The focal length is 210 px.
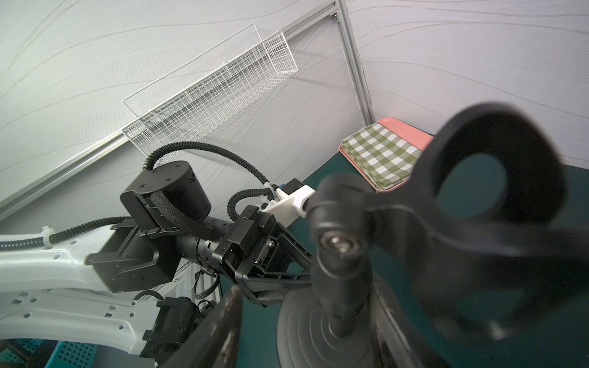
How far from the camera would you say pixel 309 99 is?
69.6 centimetres

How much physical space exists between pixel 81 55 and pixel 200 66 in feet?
0.762

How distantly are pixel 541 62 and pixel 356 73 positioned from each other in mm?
448

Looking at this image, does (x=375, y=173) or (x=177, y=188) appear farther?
(x=375, y=173)

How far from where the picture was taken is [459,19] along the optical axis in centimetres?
41.2

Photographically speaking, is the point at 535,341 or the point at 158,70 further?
the point at 158,70

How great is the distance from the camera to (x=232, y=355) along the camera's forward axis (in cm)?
8.4

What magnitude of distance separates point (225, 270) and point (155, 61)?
1.732ft

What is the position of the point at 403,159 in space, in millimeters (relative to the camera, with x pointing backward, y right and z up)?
(-573, 291, 55)

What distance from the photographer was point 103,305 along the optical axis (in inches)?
12.34

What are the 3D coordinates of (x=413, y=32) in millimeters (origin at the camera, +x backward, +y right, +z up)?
(-497, 278, 335)

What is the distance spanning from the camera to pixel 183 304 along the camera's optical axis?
386 mm

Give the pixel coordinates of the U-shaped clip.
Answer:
[493, 191]

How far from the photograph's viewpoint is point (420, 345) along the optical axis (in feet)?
0.202

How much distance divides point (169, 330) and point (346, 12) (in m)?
0.839

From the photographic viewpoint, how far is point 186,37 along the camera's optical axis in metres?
0.506

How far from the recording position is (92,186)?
52.4cm

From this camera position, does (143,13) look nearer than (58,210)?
Yes
